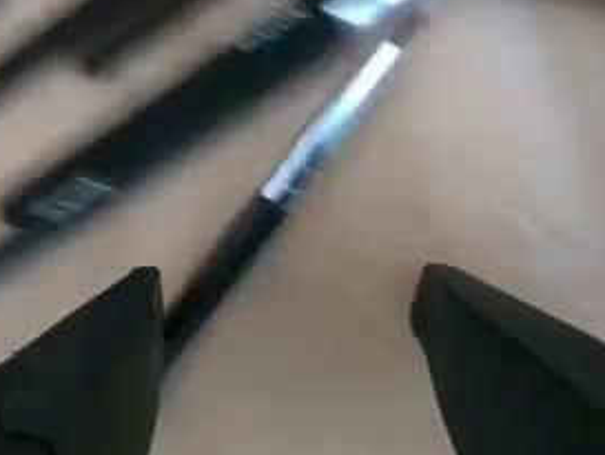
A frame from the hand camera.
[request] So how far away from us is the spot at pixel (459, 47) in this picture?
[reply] Around 10.3 cm.
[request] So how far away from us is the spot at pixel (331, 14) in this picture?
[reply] Around 10.0 cm.
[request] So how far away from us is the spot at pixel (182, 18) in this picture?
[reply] Around 10.2 cm.
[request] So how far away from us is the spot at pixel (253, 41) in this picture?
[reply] Around 10.1 cm.
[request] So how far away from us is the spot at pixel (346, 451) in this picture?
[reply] Around 10.8 cm.
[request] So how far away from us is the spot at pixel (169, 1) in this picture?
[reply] Around 10.0 cm.
